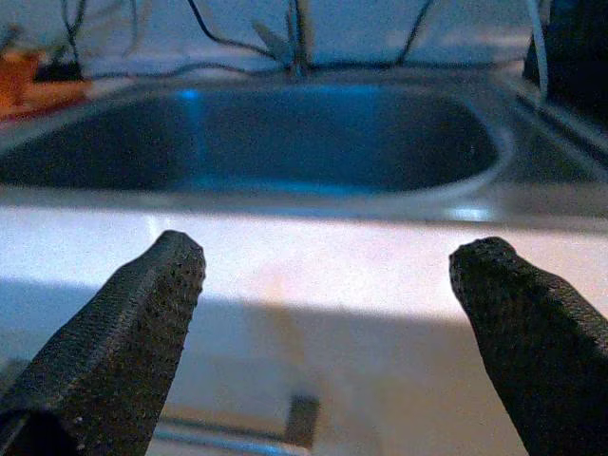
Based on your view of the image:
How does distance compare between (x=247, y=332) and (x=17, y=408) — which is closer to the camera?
(x=17, y=408)

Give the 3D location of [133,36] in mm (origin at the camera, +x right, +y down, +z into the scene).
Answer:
(-286, -318, 642)

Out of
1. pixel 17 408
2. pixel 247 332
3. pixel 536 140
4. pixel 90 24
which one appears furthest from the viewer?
pixel 90 24

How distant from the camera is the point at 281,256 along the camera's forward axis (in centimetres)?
17.8

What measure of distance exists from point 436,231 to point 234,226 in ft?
0.341

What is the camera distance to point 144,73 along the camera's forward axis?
0.662 metres

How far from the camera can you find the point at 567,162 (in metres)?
0.251

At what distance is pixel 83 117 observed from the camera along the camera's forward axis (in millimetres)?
470

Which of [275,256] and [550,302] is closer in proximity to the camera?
[550,302]

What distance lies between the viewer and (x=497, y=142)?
0.305 m

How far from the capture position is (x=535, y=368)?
0.232 ft

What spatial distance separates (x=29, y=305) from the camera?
0.182 metres

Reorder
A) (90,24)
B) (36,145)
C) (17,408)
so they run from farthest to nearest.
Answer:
(90,24) → (36,145) → (17,408)

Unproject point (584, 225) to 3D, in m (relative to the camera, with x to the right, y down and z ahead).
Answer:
(0.137, 0.001, 0.182)

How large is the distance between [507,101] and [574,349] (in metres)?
0.404

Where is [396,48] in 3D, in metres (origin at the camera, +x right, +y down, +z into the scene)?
(0.144, -0.266, 0.575)

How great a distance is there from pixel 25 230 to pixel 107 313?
0.198 m

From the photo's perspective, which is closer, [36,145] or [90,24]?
[36,145]

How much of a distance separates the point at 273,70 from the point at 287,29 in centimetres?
7.2

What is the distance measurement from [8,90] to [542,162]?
0.602 meters

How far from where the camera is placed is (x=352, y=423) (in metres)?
0.194

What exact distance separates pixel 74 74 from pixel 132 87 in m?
0.164

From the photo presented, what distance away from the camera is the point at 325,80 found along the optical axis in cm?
55.1
